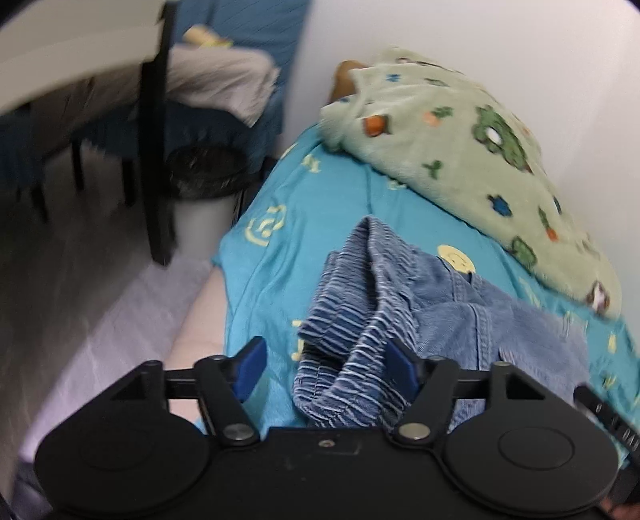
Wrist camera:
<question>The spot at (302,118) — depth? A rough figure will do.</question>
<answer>Maybe 103 cm.</answer>
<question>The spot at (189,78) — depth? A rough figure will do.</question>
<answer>Maybe 54 cm.</answer>
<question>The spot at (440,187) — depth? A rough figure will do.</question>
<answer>Maybe 50 cm.</answer>
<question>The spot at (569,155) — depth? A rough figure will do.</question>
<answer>Maybe 90 cm.</answer>
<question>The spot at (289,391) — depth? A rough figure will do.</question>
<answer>Maybe 21 cm.</answer>
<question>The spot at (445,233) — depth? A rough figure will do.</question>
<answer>Maybe 46 cm.</answer>
